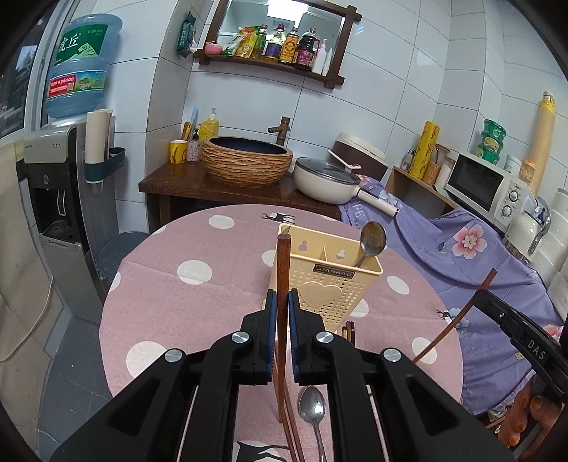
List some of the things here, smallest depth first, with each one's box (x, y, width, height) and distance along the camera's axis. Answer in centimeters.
- metal spoon: [298, 386, 29, 76], 22.0 cm
- beige plastic utensil holder: [269, 224, 114, 108], 26.3 cm
- metal spoon: [355, 221, 31, 47], 28.9 cm
- brown woven basin: [201, 136, 92, 51], 71.8 cm
- white frying pan: [293, 151, 105, 66], 77.9 cm
- yellow cup: [169, 140, 18, 24], 87.2 cm
- yellow soap bottle: [199, 108, 20, 33], 93.7 cm

